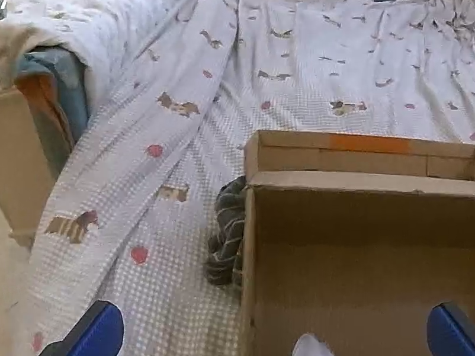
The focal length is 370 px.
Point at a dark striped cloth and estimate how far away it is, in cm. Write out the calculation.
Pixel: (225, 232)
Opposite edges: (222, 287), (228, 182)
Size in pixels = √((228 − 222)² + (287 − 182)²) = 105 px
Physical size ≈ 11.3 cm
Distance from the camera = focal length × physical size / size in pixels = 370 × 11.3 / 105 = 39.8 cm
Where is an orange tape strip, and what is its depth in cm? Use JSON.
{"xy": [369, 142], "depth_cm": 43.3}
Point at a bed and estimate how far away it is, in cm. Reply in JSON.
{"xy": [337, 89], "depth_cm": 72.2}
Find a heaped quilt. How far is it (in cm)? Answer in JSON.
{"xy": [89, 24], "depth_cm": 49.3}
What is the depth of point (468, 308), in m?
0.317
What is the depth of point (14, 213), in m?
0.833
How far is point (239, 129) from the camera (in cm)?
62.0
